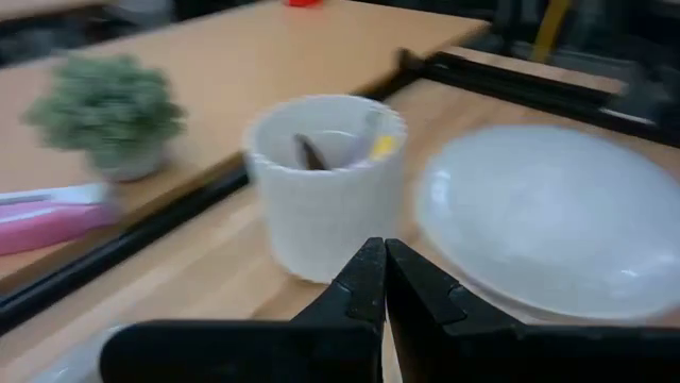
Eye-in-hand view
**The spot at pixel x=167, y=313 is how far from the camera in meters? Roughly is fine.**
0.29 metres

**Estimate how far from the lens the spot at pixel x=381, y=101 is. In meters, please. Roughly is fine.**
0.56 metres

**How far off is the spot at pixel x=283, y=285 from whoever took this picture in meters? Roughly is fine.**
0.30 metres

